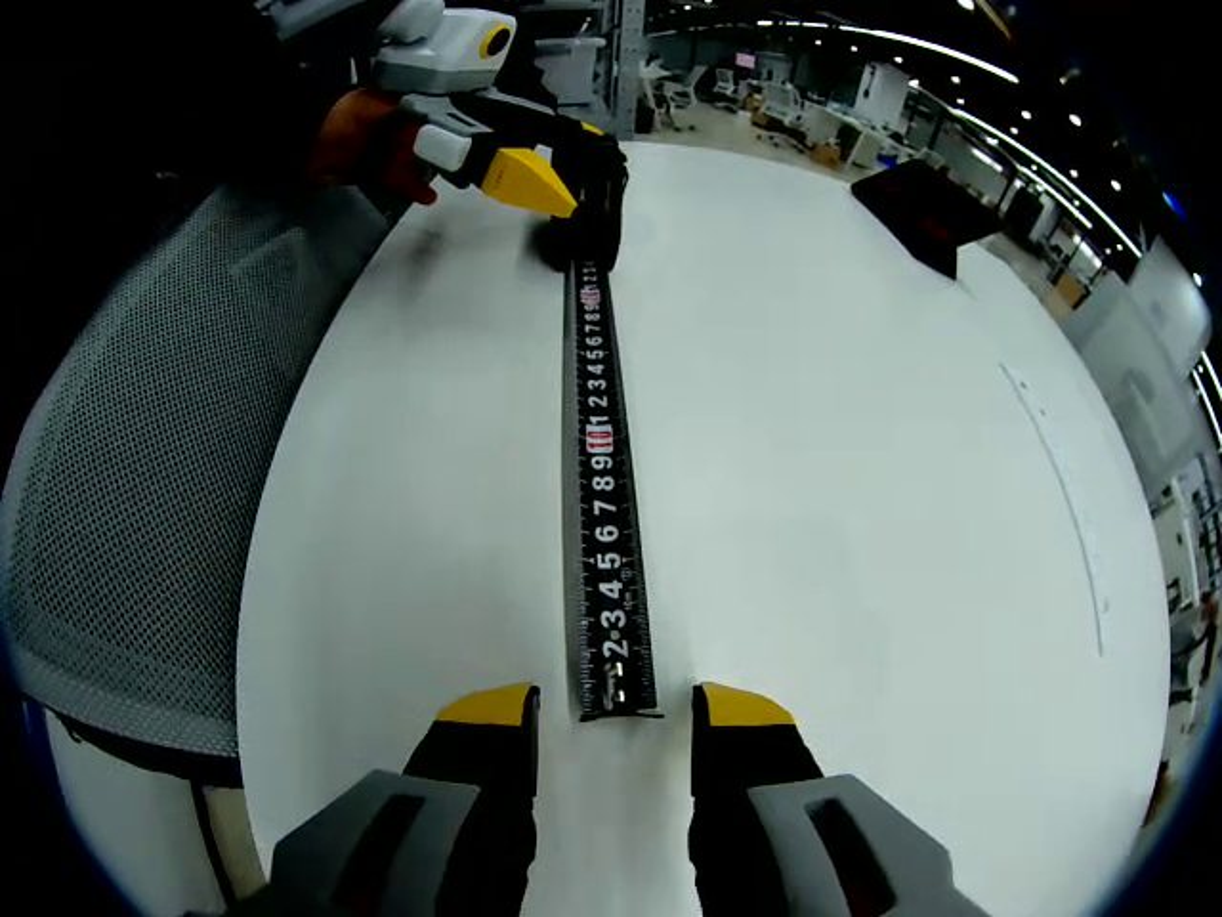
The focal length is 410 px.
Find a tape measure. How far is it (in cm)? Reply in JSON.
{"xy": [608, 606], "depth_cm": 12.7}
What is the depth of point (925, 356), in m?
0.23
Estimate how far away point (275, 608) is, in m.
0.13
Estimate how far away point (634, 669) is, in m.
0.12
